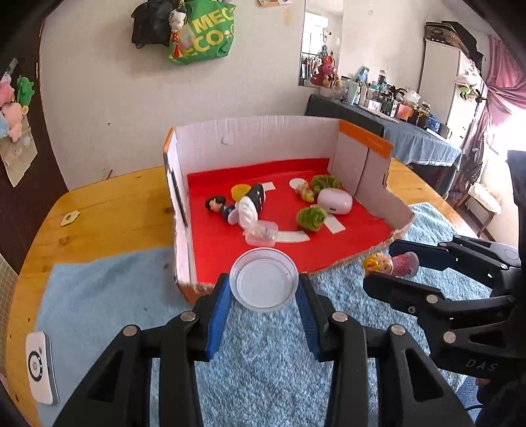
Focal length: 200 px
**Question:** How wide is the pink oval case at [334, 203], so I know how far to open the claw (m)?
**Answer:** approx. 0.051 m

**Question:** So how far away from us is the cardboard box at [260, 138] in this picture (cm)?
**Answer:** approx. 29.5 cm

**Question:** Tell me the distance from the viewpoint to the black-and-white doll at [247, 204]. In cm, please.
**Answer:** approx. 23.6 cm

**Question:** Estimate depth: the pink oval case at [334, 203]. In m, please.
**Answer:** approx. 0.262 m

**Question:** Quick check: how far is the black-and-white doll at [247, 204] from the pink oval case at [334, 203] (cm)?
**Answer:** approx. 12.0 cm

